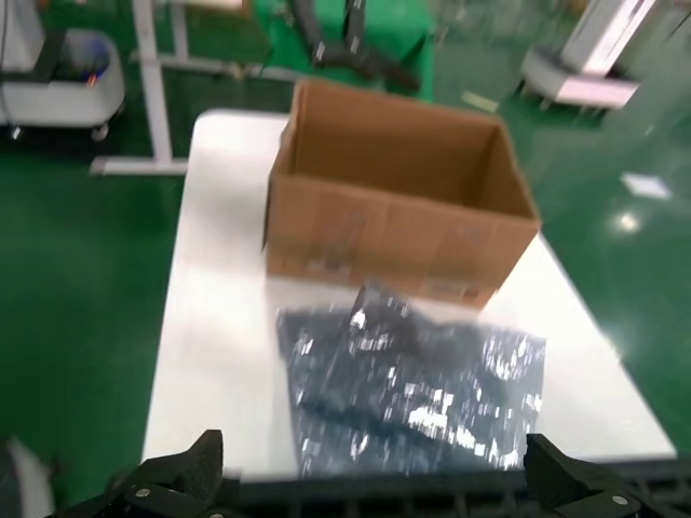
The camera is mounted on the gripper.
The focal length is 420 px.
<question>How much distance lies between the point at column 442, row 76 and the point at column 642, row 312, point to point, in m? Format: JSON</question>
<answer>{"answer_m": 2.034}</answer>
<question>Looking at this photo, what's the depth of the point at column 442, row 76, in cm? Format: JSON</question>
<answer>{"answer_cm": 296.6}</answer>
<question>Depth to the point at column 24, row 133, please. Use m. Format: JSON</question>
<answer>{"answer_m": 1.680}</answer>
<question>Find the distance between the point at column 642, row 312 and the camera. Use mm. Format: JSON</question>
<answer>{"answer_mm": 1735}</answer>
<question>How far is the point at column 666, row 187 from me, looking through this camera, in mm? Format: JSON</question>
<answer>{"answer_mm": 2522}</answer>
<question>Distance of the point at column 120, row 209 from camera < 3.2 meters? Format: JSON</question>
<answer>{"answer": true}</answer>
